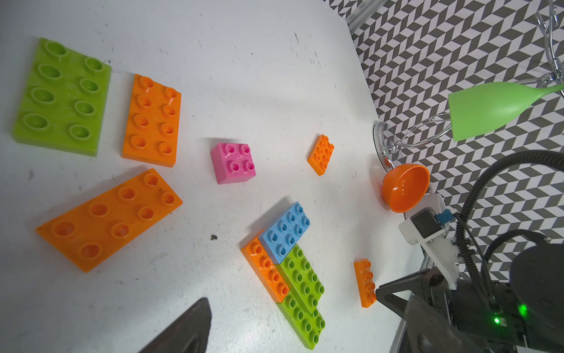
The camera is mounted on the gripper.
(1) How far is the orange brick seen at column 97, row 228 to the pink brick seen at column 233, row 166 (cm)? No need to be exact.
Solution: 10 cm
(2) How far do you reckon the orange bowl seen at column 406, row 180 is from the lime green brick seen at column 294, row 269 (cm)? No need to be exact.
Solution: 37 cm
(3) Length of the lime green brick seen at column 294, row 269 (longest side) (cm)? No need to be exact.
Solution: 6 cm
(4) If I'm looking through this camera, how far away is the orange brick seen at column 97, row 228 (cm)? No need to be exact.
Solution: 12 cm
